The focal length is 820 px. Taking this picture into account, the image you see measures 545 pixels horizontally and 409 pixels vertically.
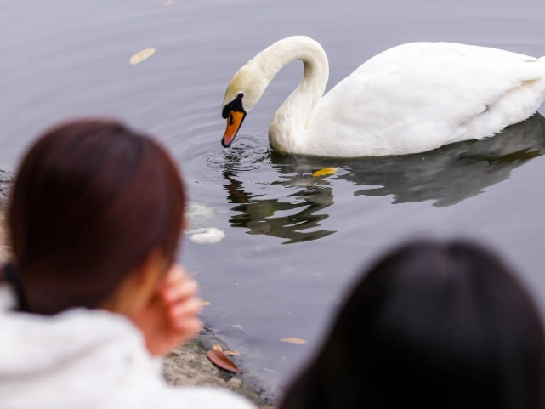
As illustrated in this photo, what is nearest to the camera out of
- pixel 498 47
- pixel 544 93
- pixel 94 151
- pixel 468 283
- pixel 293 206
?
pixel 468 283

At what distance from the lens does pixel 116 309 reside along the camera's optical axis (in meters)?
1.47

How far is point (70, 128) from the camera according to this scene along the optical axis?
55.7 inches

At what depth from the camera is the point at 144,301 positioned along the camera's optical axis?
152 centimetres

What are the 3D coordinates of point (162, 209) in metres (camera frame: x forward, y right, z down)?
(1.39, -0.19, 0.01)

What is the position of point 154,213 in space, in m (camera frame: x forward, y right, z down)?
(1.38, -0.20, 0.02)

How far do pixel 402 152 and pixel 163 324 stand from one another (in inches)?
183

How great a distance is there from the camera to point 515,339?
1010 mm

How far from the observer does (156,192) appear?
4.55ft

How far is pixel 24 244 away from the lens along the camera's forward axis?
4.70 ft

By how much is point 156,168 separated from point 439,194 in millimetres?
4158

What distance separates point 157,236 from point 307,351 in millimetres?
2525

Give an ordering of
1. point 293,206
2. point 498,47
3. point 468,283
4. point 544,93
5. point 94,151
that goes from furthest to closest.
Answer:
point 498,47, point 544,93, point 293,206, point 94,151, point 468,283

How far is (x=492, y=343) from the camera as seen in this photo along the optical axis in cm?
100

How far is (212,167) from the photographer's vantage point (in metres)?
6.00

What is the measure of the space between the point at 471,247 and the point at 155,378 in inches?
25.5

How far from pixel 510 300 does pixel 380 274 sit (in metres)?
0.16

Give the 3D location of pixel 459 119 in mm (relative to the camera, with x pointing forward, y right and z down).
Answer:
(6043, 1385, -629)

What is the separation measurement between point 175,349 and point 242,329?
45 centimetres

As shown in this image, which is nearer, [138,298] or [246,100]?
[138,298]

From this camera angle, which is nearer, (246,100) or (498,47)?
(246,100)

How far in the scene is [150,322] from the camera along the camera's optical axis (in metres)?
1.60
